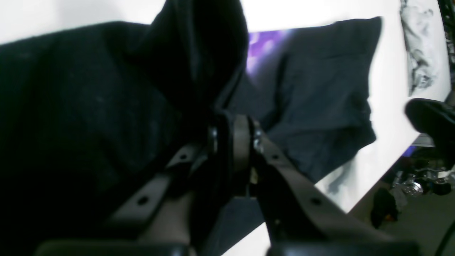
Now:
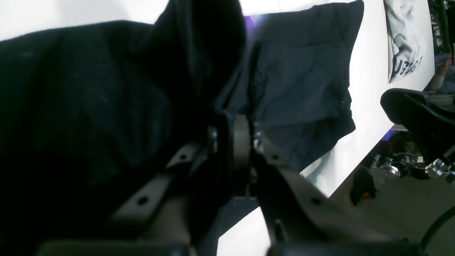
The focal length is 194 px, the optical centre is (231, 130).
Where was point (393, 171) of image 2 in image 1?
[415, 188]
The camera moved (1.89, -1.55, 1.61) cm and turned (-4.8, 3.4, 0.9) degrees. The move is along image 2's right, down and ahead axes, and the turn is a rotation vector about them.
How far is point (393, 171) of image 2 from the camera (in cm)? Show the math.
In image 1: (415, 188)
Lens distortion: small
With the camera's turn undone = (415, 188) rotated by (4.8, -3.4, -0.9) degrees = (392, 166)
Disparity in y = 166 - 171 = -5 px, too small to triangulate
Depth: about 71.6 cm
